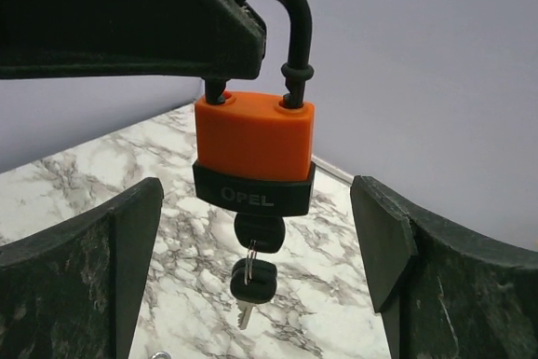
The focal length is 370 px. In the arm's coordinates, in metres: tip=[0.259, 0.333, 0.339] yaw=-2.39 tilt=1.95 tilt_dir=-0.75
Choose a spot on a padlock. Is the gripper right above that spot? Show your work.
Padlock: pixel (254, 168)
Spot straight below the gripper: (256, 182)
Error right in the image ~ -0.004 m
Error up in the image ~ -0.016 m, after correcting for the viewing angle (in raw pixels, the point is above the landing spot)
Image right, in the arm's axes = (cos(yaw), sin(yaw)) = (cos(-2.39), sin(-2.39)) = (-0.731, -0.683)
Image up, in the arm's axes = (-sin(yaw), cos(yaw)) = (0.683, -0.731)
Move = error right * image right + error up * image up = -0.004 * (-0.731, -0.683) + (-0.016) * (0.683, -0.731) = (-0.008, 0.014) m
New position = tip + move = (0.259, 0.333) + (-0.008, 0.014) = (0.251, 0.347) m
Distance to move = sqrt((-0.008)**2 + 0.014**2) = 0.016 m
Lined up (within 0.02 m)? 0.016 < 0.02, so yes
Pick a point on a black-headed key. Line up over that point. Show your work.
Black-headed key: pixel (254, 289)
Spot straight below the gripper: (256, 182)
Error right in the image ~ 0.006 m
Error up in the image ~ -0.011 m
Image right, in the arm's axes = (cos(yaw), sin(yaw)) = (cos(-2.39), sin(-2.39)) = (-0.731, -0.683)
Image up, in the arm's axes = (-sin(yaw), cos(yaw)) = (0.683, -0.731)
Move = error right * image right + error up * image up = 0.006 * (-0.731, -0.683) + (-0.011) * (0.683, -0.731) = (-0.012, 0.004) m
New position = tip + move = (0.259, 0.333) + (-0.012, 0.004) = (0.247, 0.337) m
Distance to move = sqrt((-0.012)**2 + 0.004**2) = 0.013 m
Already lined up (within 0.02 m)? 0.013 < 0.02, so yes
